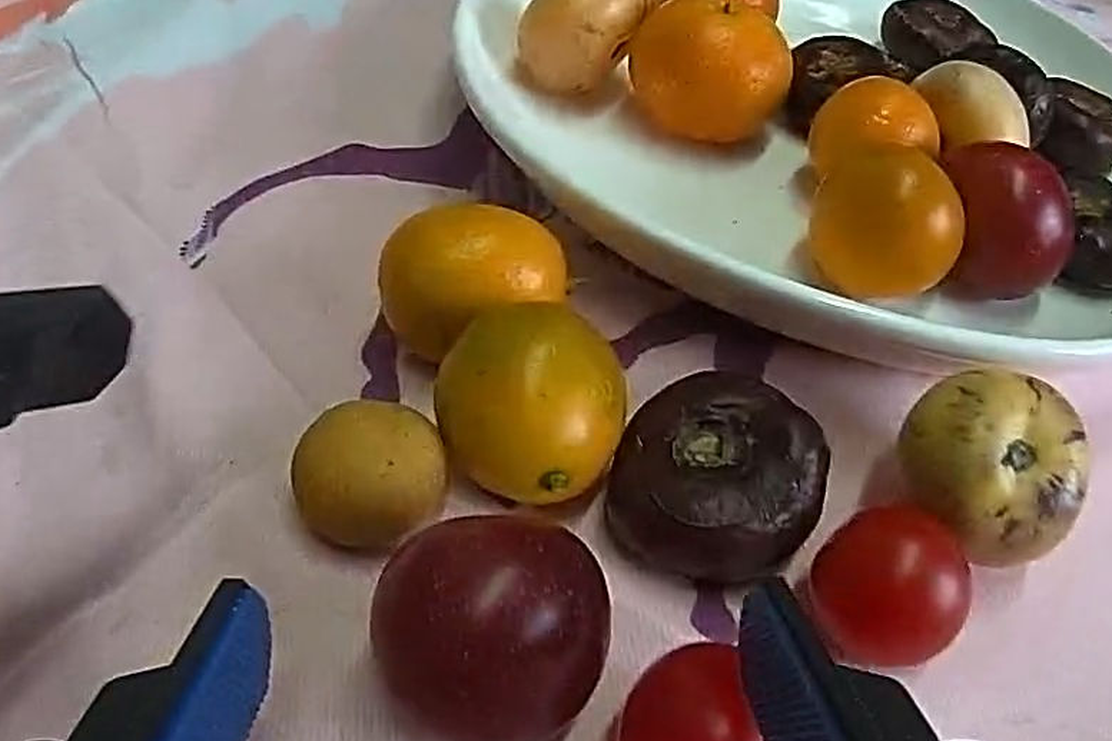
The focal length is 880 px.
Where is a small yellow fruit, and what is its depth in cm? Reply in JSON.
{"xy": [367, 472], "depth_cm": 15.3}
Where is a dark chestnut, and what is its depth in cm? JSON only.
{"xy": [714, 475], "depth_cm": 15.8}
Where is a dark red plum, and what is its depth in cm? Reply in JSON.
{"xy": [490, 631], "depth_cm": 12.2}
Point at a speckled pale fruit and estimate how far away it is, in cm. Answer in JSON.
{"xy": [993, 468], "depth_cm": 14.3}
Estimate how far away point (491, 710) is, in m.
0.121
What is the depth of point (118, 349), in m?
0.127
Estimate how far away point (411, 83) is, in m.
0.281
